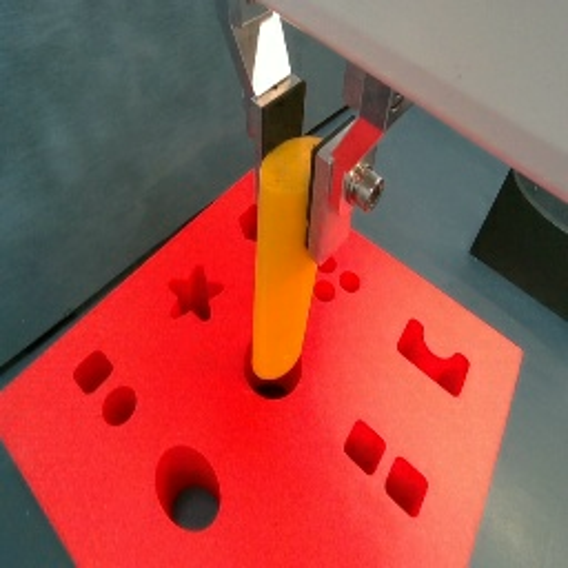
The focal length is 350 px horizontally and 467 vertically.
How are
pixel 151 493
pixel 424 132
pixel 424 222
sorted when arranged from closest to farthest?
pixel 151 493 → pixel 424 222 → pixel 424 132

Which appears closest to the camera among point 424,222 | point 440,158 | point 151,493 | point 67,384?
point 151,493

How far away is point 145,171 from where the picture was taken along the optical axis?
31.1 cm

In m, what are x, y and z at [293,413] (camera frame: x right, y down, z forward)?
(0.009, 0.054, 0.195)

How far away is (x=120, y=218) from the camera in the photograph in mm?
299

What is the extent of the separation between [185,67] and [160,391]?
0.244 m

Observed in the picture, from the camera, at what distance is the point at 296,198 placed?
0.419 feet

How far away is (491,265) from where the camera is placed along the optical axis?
334mm

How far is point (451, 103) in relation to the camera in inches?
2.48

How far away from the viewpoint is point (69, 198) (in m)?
0.276

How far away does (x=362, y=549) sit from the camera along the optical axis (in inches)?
6.42

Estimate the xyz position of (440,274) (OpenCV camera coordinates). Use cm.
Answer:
(15.4, -0.9, 32.6)

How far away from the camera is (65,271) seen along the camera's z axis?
0.274 metres

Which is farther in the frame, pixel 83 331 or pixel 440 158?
pixel 440 158

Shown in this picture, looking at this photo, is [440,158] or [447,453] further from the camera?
[440,158]

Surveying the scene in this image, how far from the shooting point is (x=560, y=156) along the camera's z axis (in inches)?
2.18

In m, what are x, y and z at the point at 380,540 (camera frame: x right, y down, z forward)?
(0.049, 0.091, 0.165)

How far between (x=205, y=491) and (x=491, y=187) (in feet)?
1.285

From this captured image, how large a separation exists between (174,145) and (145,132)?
0.027 metres

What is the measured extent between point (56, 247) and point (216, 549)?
0.215 m

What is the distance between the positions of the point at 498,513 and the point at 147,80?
14.58 inches

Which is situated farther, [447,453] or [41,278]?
[41,278]

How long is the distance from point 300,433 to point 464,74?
158 millimetres
